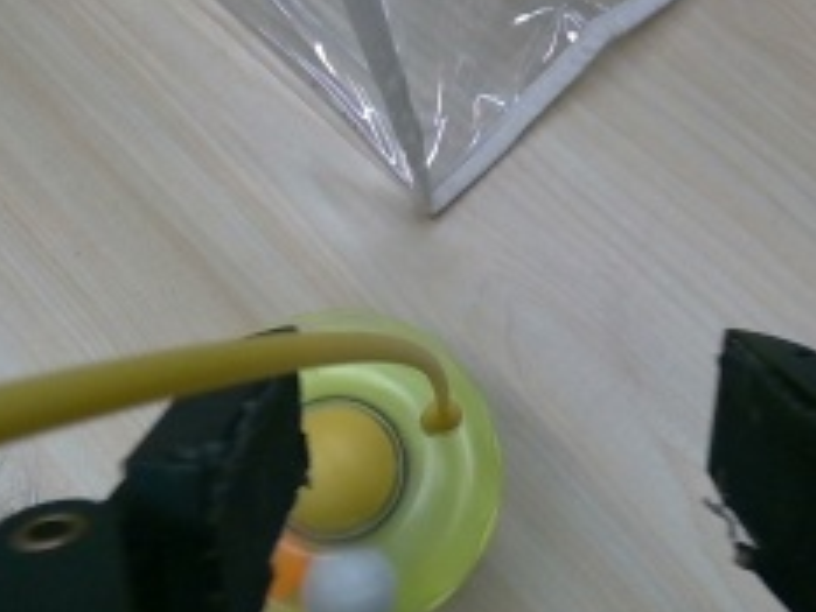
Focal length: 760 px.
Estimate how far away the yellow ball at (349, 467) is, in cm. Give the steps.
Real size ≈ 3.2 cm
Edges: (342, 536), (356, 407)
Apparent size = √((356 − 342)² + (536 − 407)²) = 130 px
Distance from the camera = focal length × real size ÷ apparent size = 760 × 3.2 ÷ 130 = 18.7 cm
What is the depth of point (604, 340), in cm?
26.6
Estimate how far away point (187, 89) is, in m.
0.297
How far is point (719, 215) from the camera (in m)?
0.283
